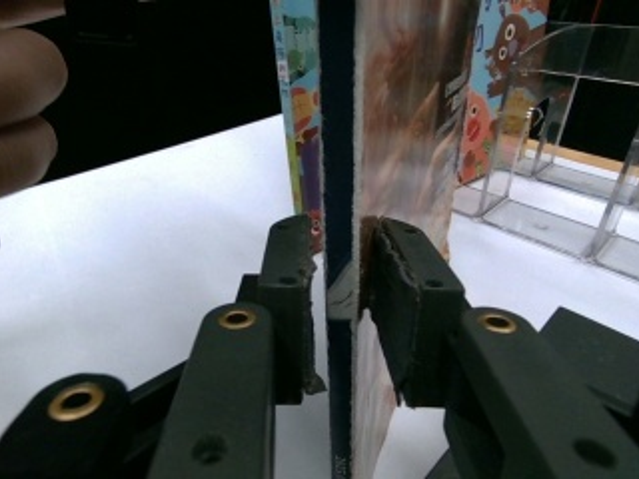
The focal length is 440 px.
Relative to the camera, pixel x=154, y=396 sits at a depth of 0.065m.
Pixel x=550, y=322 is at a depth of 0.194m.
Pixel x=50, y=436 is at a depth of 0.050m.
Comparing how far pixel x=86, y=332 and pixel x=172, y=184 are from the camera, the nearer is pixel x=86, y=332.
